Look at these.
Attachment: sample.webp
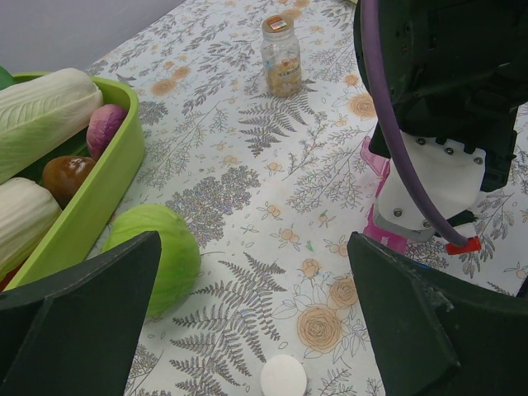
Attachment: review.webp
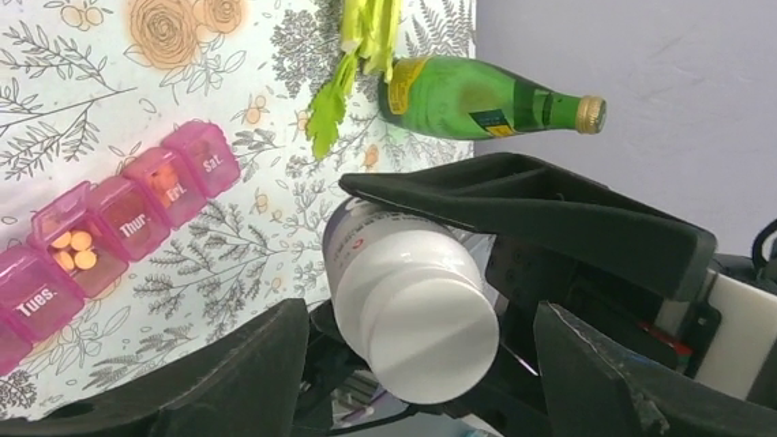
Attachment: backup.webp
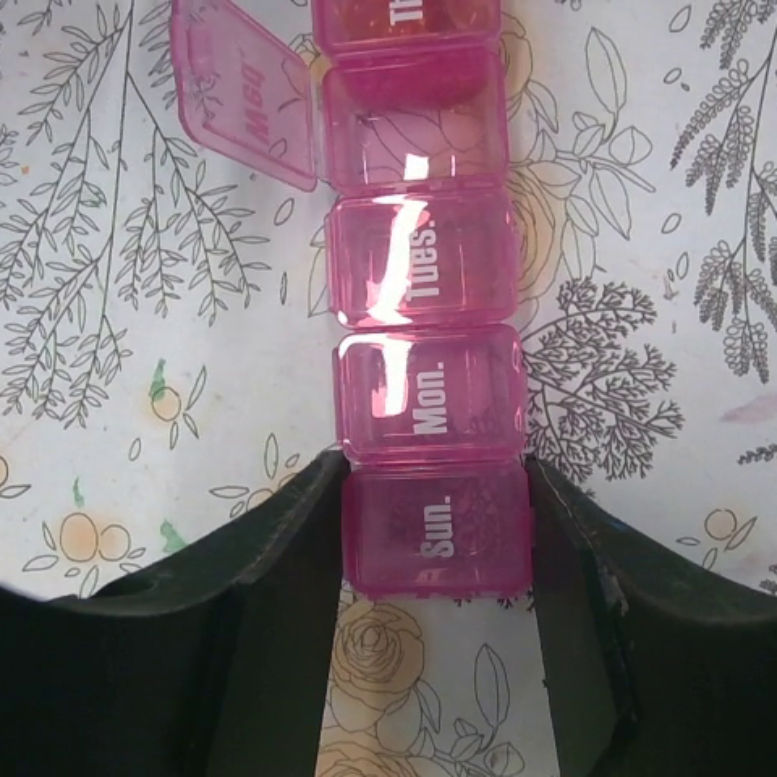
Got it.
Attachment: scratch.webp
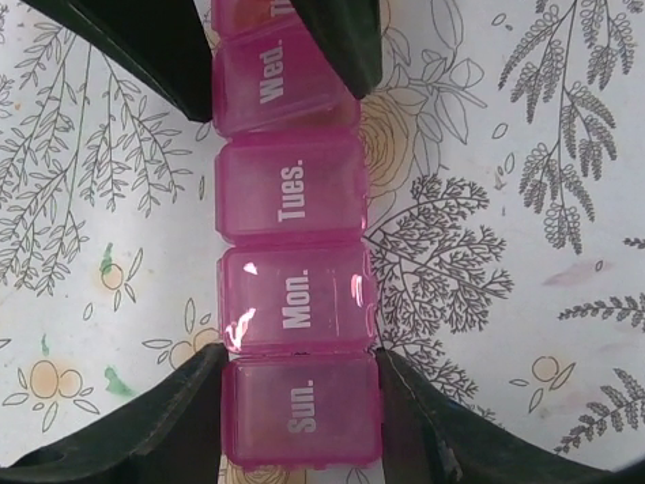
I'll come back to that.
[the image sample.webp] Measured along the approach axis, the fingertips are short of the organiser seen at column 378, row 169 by 0.18 m.
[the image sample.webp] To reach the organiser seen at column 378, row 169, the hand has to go right.
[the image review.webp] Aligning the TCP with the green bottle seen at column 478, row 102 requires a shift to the right.
